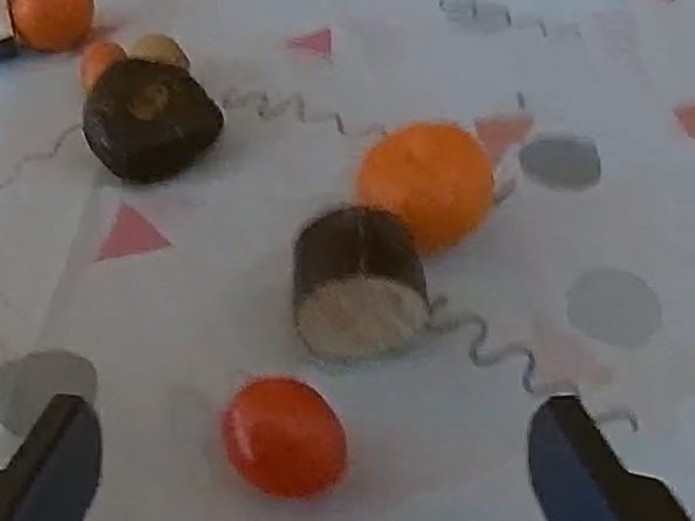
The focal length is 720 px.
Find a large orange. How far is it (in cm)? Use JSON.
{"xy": [429, 175], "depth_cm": 20.2}
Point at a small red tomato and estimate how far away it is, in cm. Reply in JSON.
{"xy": [285, 439], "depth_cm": 15.5}
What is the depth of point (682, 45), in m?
0.298
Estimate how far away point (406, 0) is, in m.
0.329
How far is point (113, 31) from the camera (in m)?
0.322
